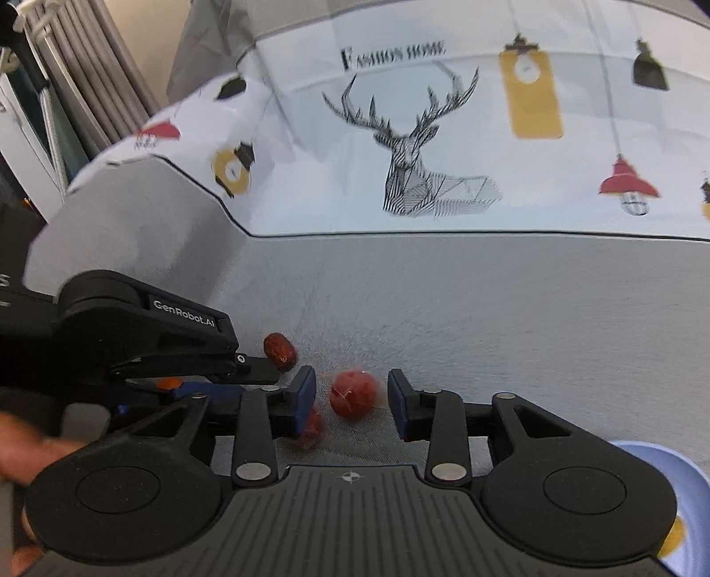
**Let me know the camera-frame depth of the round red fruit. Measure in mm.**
194 millimetres

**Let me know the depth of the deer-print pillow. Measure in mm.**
343 millimetres

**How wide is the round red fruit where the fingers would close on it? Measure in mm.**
29 millimetres

